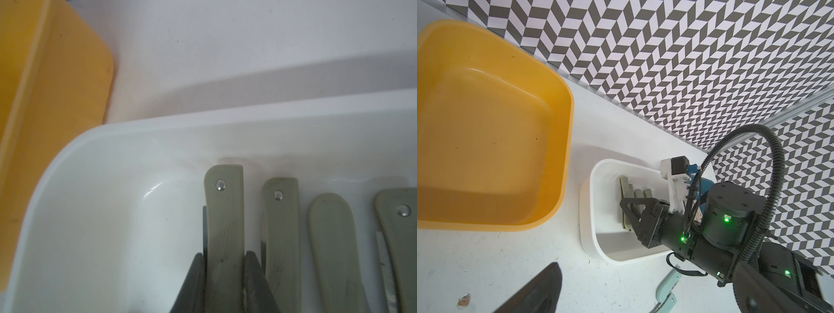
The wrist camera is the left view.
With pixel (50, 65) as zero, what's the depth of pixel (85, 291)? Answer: -2.7 centimetres
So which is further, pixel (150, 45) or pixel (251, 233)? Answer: pixel (150, 45)
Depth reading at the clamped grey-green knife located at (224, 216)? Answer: 8.9 centimetres
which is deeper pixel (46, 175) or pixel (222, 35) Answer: pixel (222, 35)
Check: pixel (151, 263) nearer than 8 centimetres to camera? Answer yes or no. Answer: no
